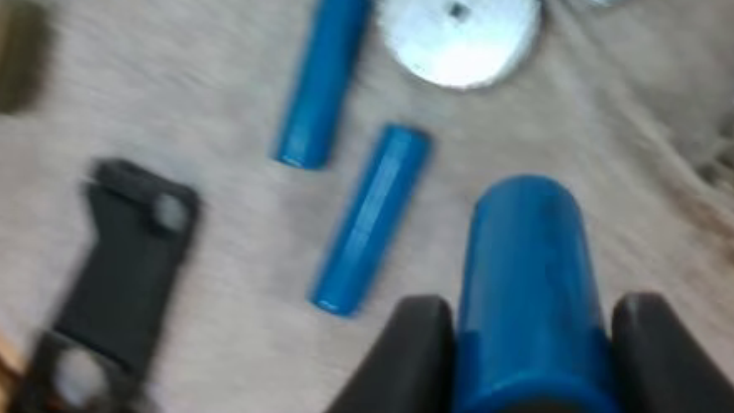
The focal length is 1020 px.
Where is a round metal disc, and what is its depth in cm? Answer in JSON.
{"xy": [458, 4], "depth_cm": 31.5}
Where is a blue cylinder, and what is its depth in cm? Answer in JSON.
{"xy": [306, 137], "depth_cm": 33.1}
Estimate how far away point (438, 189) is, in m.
0.34
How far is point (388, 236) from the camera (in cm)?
33.0
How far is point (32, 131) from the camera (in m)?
0.36
